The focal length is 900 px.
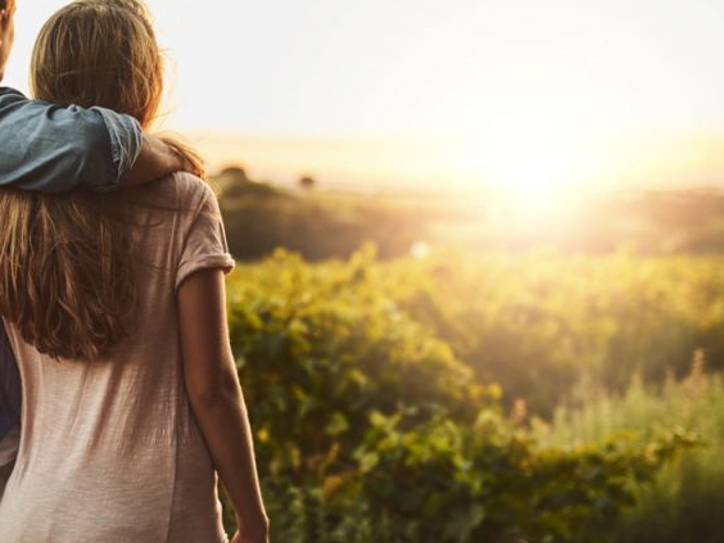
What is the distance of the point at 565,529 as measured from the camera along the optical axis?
3948mm

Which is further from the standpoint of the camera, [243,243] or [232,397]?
[243,243]

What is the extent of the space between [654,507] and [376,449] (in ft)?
5.90

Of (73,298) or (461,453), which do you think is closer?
(73,298)

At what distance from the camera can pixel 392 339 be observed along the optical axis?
4.41 metres

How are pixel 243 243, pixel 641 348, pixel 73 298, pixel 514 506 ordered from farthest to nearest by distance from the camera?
pixel 243 243
pixel 641 348
pixel 514 506
pixel 73 298

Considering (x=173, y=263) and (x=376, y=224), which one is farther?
(x=376, y=224)

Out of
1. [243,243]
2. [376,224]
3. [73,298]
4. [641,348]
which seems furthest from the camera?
[376,224]

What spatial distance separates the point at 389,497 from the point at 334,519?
1.28 feet

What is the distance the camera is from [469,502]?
3.92 meters

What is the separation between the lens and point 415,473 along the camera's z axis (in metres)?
3.88

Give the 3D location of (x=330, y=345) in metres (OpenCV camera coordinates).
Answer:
(-0.15, 0.35, 4.21)

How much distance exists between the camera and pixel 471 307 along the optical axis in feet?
23.9

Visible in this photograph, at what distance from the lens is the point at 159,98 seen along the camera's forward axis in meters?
1.68

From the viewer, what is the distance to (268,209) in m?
12.8

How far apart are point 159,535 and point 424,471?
2402 mm

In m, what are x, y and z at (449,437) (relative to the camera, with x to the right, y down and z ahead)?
(0.39, 0.74, 4.11)

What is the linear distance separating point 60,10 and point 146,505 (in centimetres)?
91

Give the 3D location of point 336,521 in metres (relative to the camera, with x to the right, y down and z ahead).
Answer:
(-0.12, 1.14, 4.15)

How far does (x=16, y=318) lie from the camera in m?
1.54

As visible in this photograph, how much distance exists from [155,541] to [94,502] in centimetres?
13

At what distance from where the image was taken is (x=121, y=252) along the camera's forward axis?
60.7 inches

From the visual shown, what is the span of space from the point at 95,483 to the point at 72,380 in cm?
19
